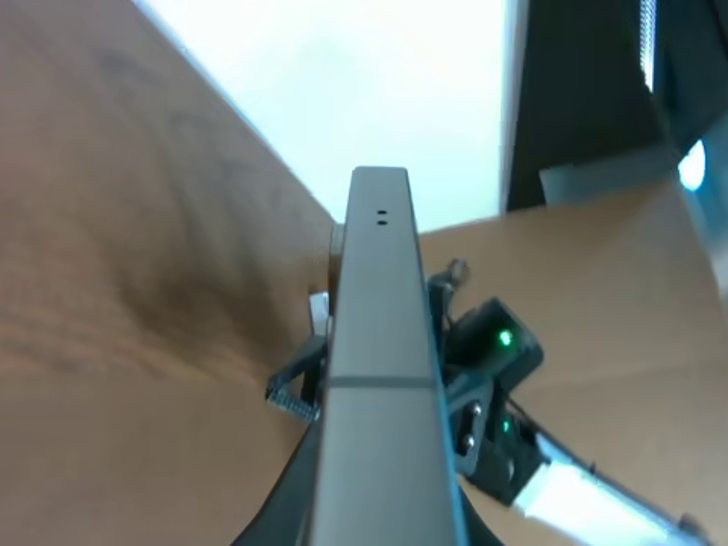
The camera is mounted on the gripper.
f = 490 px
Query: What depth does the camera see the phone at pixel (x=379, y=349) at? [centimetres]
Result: 8.8 cm
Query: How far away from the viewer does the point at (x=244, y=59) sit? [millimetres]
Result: 563 mm
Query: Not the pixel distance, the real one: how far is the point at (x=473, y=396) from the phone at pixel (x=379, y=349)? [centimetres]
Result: 24.6 cm
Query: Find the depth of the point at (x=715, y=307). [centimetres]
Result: 99.4 cm
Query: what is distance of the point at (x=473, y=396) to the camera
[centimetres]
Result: 31.5 cm
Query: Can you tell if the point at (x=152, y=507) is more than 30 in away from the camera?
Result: no
